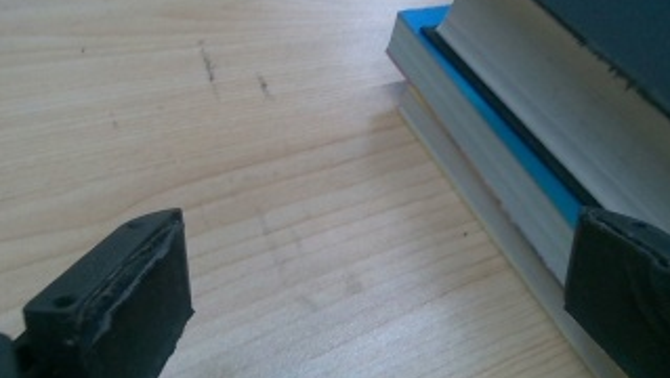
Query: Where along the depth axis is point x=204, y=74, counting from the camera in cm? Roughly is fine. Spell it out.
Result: twenty centimetres
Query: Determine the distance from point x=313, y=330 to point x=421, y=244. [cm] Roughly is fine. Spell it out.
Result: five centimetres
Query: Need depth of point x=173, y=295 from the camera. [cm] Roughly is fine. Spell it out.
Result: eight centimetres
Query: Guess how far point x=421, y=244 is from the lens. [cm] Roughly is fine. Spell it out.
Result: sixteen centimetres
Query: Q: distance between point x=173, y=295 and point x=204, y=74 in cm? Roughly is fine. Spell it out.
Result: fourteen centimetres
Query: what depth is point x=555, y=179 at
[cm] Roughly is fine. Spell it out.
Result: fourteen centimetres
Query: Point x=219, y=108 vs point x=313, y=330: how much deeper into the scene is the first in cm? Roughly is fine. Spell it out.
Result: five centimetres
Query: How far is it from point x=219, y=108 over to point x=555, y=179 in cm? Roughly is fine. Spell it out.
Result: thirteen centimetres
